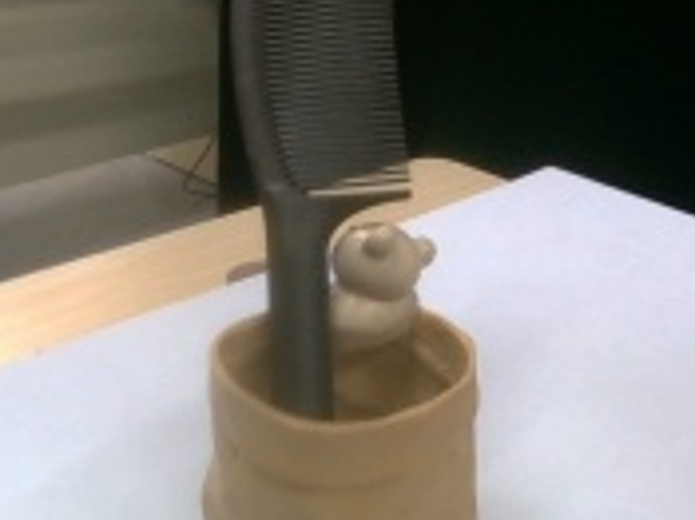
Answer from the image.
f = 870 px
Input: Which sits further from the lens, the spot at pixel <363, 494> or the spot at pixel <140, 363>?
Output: The spot at pixel <140, 363> is farther.
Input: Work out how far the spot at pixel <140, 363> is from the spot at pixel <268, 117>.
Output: Approximately 15.6 cm.
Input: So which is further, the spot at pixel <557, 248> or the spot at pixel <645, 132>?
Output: Looks like the spot at pixel <645, 132>.
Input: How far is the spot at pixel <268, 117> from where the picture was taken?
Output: About 24.7 cm from the camera.
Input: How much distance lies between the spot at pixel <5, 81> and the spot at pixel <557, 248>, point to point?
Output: Somewhere around 119.7 cm.
